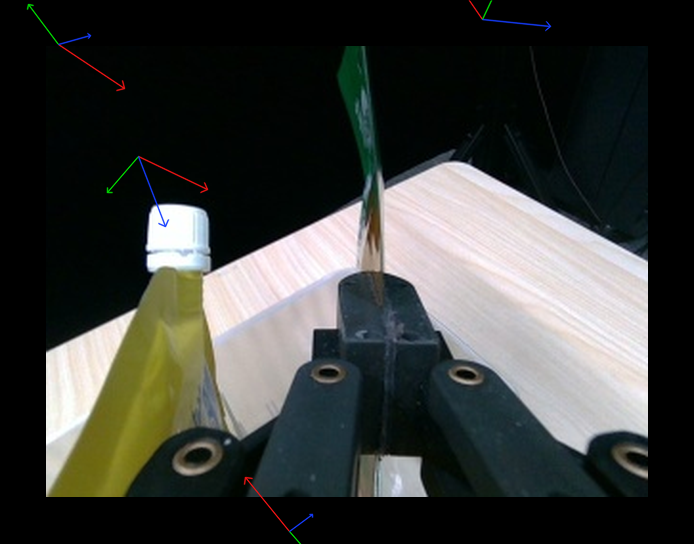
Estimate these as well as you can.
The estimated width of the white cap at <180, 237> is 19 millimetres.
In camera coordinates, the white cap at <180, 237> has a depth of 134 millimetres.
